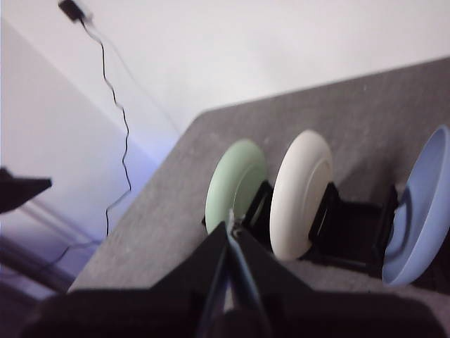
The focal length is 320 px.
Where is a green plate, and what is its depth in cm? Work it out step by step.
Location: (241, 170)
Endpoints: (207, 229), (257, 146)
Apparent size = √((257 − 207)² + (229 − 146)²) = 97 px
Real size ≈ 16.8 cm
Distance = focal length × real size / apparent size = 320 × 16.8 / 97 = 55.4 cm
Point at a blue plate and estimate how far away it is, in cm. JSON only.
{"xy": [422, 195], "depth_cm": 44.0}
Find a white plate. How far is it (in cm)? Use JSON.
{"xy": [305, 174], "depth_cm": 41.1}
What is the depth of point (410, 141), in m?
0.573
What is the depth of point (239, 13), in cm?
82.5
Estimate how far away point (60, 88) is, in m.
1.425
